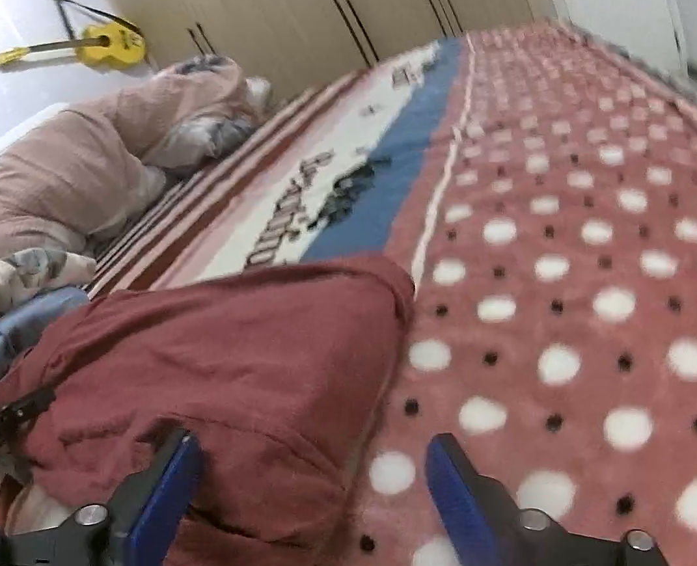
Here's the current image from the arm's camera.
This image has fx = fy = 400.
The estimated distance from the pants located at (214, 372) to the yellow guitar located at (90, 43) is 2504mm.
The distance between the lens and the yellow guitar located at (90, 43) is 1649mm.
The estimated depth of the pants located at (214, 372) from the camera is 153mm.
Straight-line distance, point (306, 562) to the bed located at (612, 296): 170mm.
